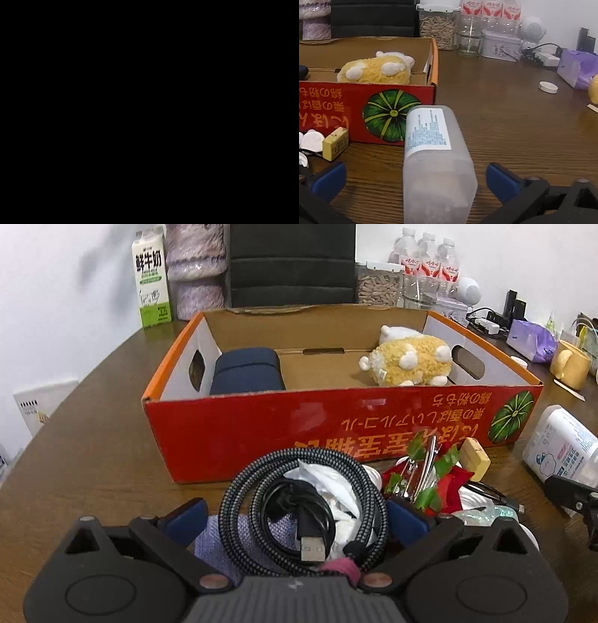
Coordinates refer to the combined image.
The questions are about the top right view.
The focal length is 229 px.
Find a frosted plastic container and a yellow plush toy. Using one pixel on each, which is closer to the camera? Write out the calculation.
Frosted plastic container: pixel (435, 158), depth ≈ 12.9 cm
Yellow plush toy: pixel (374, 73), depth ≈ 31.1 cm
Depths: 12.9 < 31.1
Answer: frosted plastic container
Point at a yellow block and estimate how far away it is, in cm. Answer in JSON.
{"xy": [335, 143], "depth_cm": 20.9}
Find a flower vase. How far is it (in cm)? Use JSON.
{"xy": [314, 5], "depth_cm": 59.8}
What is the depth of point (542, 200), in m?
0.076
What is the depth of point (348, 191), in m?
0.184
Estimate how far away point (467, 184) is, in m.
0.125
